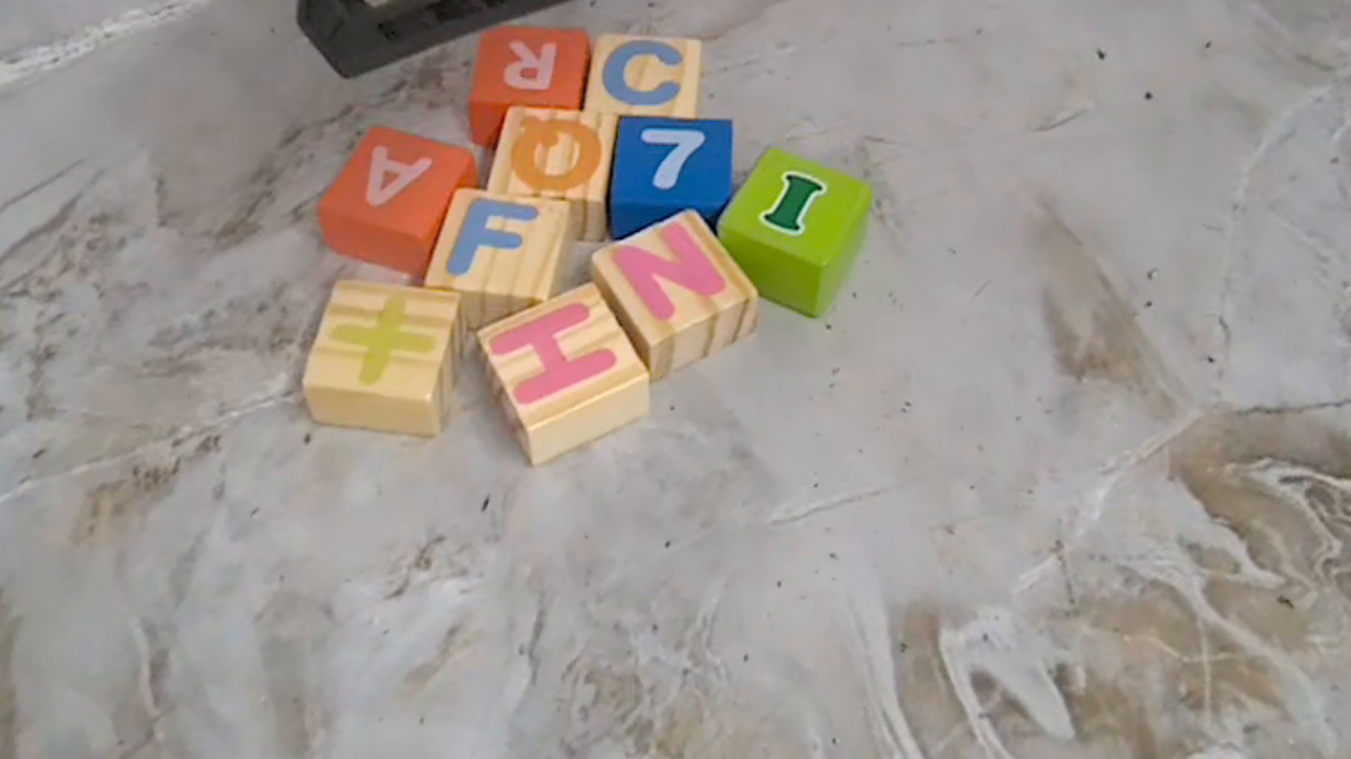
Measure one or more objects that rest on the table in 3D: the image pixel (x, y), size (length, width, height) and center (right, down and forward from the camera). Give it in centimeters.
1. wooden letter block: [565, 374]; [3.0, 2.9, 1.5]; [-2.5, 0.0, 28.1] cm
2. wooden letter block: [381, 359]; [3.1, 2.9, 1.5]; [-6.5, -0.3, 28.3] cm
3. green letter block: [796, 225]; [3.1, 3.0, 2.0]; [3.0, -3.1, 30.1] cm

